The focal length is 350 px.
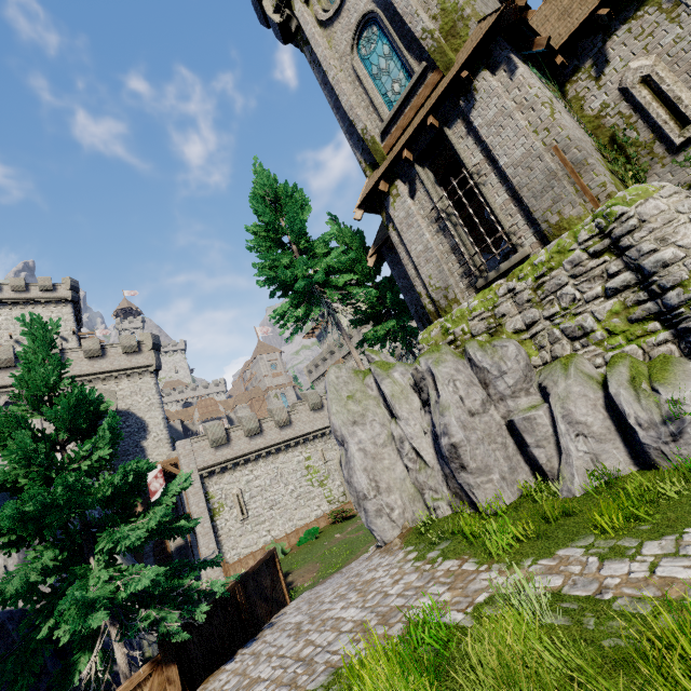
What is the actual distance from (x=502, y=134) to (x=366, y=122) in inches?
229

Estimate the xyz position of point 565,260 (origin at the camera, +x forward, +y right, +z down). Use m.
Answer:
(8.27, 5.26, -2.03)

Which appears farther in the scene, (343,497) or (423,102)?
(343,497)

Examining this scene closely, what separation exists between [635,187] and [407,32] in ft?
30.4

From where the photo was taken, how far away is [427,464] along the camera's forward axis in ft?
32.0

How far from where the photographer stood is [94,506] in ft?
26.6

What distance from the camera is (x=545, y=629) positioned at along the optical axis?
3588 millimetres

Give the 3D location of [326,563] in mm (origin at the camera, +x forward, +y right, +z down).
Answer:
(20328, -1112, 12800)

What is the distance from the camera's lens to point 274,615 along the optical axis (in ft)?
35.9

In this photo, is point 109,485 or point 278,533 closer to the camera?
point 109,485

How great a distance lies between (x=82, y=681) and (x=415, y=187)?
15.7 meters

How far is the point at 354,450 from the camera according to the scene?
11.0 metres

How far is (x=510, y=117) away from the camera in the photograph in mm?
9188

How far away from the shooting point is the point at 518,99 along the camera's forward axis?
30.0 feet

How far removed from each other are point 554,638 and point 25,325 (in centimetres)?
1302

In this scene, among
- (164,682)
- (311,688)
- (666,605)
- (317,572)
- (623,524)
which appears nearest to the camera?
(666,605)

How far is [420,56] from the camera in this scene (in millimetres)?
11273

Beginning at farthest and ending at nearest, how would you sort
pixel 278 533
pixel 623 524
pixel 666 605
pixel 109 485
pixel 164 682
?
pixel 278 533
pixel 109 485
pixel 164 682
pixel 623 524
pixel 666 605

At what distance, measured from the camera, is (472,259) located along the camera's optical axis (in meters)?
10.8

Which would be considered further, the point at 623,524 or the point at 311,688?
the point at 623,524

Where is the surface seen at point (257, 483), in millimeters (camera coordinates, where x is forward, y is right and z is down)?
(29656, -7553, 11816)

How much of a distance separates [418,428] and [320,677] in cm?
657

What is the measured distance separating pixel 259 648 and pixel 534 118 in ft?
46.9
